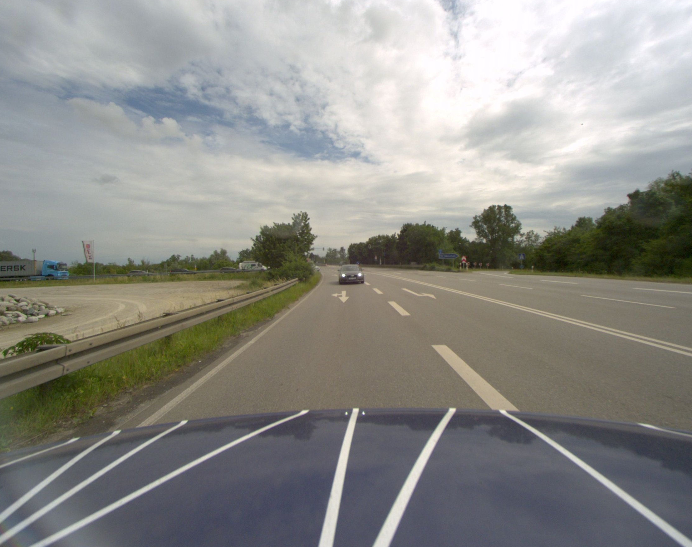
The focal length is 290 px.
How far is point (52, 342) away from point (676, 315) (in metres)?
22.5

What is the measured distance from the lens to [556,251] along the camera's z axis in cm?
3927

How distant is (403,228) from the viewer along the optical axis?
63040mm

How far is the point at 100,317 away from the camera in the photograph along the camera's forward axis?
19.6 meters

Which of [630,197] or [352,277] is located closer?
[352,277]

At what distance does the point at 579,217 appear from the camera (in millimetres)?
55469

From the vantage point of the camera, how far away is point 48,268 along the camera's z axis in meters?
56.9

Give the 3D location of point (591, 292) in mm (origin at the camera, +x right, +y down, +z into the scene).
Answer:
(10361, 801, 11691)

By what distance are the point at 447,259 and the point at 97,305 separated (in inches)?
1713

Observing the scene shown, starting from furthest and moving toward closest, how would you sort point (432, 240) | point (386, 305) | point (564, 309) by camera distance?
point (432, 240) > point (386, 305) > point (564, 309)

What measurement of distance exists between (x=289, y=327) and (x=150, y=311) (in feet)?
61.0

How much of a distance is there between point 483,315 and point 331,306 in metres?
5.54

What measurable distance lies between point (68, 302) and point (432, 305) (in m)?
34.3

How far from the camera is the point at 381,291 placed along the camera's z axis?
15.5m

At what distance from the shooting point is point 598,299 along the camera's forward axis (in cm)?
991

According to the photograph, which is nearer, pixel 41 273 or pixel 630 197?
pixel 630 197

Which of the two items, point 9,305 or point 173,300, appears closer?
point 9,305

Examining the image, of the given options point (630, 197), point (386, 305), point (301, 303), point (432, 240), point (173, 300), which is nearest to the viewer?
point (386, 305)

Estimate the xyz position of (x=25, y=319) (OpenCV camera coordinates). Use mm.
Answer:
(-19900, 2837, 18701)

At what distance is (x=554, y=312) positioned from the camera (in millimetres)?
8107

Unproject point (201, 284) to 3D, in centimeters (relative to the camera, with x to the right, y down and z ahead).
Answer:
(-2275, 164, 4627)

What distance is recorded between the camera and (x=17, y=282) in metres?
54.6

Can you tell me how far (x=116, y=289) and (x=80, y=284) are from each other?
698 inches
